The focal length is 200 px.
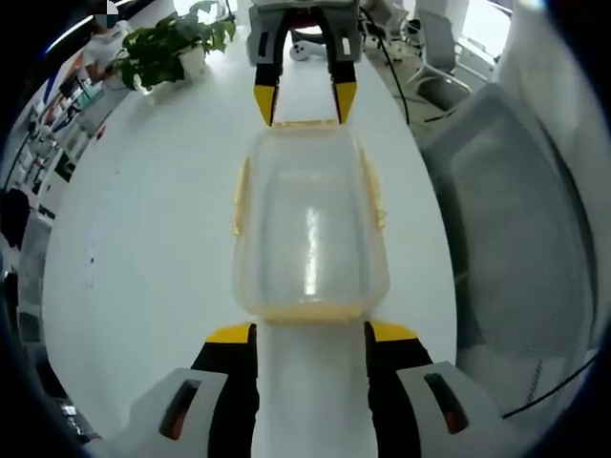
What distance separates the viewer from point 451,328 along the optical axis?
16.9cm

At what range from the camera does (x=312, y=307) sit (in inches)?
7.03

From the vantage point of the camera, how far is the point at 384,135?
0.277 meters

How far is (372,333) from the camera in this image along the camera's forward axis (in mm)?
89

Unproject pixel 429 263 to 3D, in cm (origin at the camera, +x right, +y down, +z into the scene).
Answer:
(13.5, 3.9, 20.1)

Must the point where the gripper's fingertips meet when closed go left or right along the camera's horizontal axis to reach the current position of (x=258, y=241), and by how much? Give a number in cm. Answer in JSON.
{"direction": "left", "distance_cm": 5.1}

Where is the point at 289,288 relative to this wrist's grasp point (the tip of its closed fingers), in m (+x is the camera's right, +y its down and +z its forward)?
(-0.017, 0.004, 0.058)

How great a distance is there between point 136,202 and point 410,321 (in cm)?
43.2

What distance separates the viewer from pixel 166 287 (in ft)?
0.646

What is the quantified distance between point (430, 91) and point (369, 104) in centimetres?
94.2

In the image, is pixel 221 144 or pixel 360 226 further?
pixel 221 144

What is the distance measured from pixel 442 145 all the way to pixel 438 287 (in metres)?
0.205

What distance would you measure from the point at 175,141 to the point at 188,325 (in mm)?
326

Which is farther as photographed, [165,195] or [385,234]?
[165,195]

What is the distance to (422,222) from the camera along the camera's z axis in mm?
220

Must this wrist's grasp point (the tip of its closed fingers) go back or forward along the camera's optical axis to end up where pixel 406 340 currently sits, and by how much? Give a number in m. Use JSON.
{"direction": "back", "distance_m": 0.048}

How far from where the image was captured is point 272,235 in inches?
8.10

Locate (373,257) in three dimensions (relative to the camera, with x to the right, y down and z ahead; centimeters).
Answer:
(6.3, 2.7, 19.6)

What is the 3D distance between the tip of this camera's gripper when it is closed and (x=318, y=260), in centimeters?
7.2

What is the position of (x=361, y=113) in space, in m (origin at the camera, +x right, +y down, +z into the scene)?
(0.087, -0.201, 0.300)

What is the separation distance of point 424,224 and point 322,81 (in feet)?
1.170

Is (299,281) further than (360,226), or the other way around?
(360,226)

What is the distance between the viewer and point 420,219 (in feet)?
0.726

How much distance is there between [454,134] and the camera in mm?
213

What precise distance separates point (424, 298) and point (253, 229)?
0.659ft

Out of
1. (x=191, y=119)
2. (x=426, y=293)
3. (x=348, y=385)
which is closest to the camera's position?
(x=348, y=385)

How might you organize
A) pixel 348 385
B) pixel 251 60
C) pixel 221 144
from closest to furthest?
pixel 251 60
pixel 348 385
pixel 221 144
